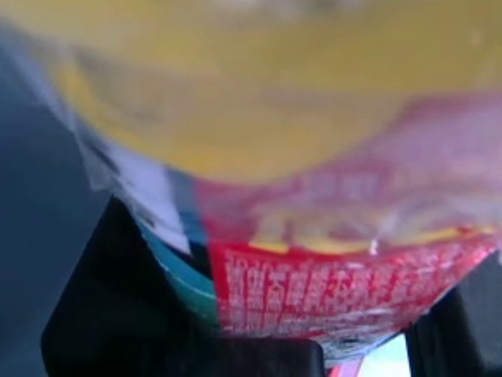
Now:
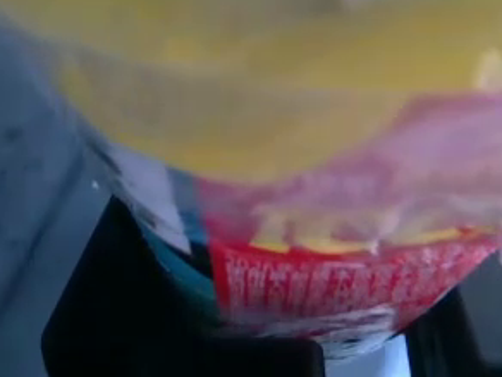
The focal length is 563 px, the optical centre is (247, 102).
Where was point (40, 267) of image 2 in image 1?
out of view
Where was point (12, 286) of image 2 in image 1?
out of view
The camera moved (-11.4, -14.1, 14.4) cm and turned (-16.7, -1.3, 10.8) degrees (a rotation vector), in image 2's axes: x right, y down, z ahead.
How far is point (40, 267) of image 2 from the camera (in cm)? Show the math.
In image 1: out of view, so can't triangulate
Estimated depth ~ 22.4 cm
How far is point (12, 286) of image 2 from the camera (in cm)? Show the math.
In image 1: out of view, so can't triangulate
Estimated depth ~ 21.8 cm
